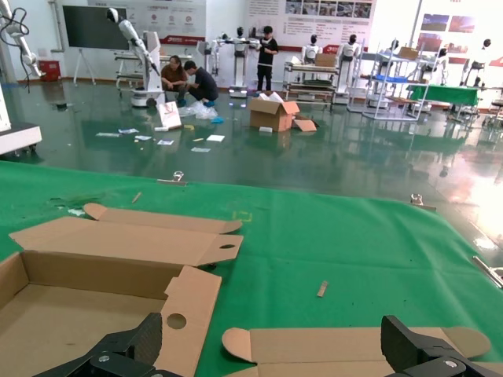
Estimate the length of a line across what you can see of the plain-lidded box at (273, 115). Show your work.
Actual size ≈ 55.1 cm
Edge pixels: (251, 113), (291, 117)
Size in pixels = √((291 - 251)² + (117 - 113)²) = 40 px
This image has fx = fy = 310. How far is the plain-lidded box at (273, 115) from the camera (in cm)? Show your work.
Distance from the camera = focal length × actual size / size in pixels = 310 × 55.1 / 40 = 427.0 cm
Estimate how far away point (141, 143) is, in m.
3.38
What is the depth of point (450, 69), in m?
5.03
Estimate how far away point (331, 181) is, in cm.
277.8
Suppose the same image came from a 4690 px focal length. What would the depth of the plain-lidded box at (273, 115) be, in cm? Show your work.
Distance from the camera = focal length × actual size / size in pixels = 4690 × 55.1 / 40 = 6460.5 cm
